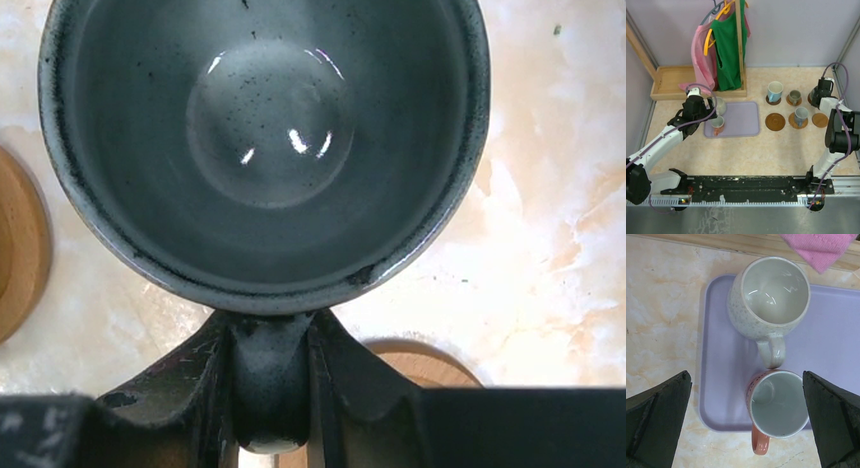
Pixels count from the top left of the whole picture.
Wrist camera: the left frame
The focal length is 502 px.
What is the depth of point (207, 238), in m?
0.12
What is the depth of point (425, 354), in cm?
18.8
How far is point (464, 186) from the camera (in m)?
0.10
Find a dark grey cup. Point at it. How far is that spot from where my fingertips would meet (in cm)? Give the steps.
Where the fingertips would meet: pixel (276, 304), depth: about 14.9 cm
Dark grey cup: pixel (265, 106), depth: about 13.4 cm
Forward = object depth - fingertip depth = 13.4 - 14.9 = -1.5 cm
Right of the fingertips: about -0.3 cm
Down from the fingertips: about -5.5 cm
Total distance = sqrt(forward^2 + right^2 + down^2) = sqrt((-1.5)^2 + (-0.3)^2 + (-5.5)^2) = 5.7 cm
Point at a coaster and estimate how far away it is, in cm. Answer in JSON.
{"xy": [423, 367], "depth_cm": 18.8}
